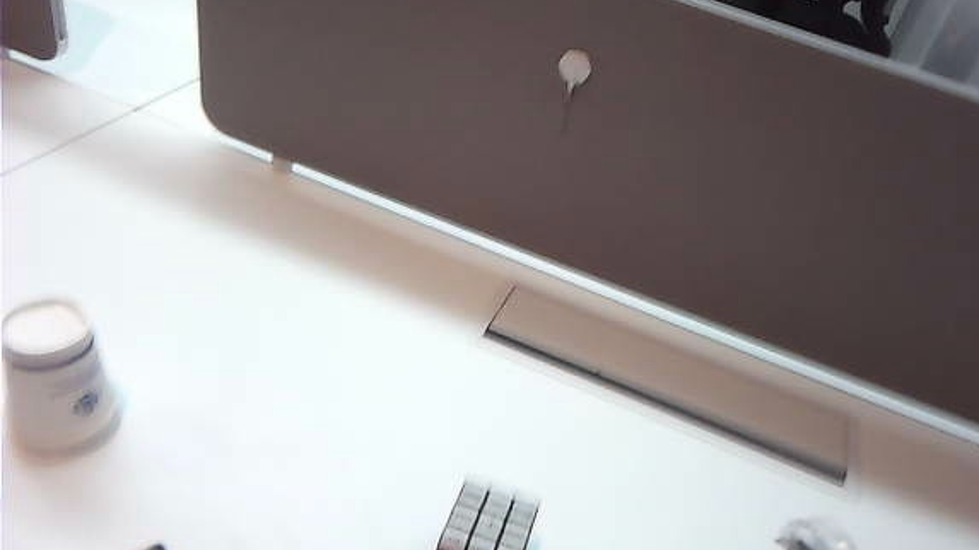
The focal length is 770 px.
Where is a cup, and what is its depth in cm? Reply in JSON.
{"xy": [62, 402], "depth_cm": 54.2}
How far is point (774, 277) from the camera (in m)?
0.784
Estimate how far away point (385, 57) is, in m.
0.791
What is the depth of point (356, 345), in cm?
72.9
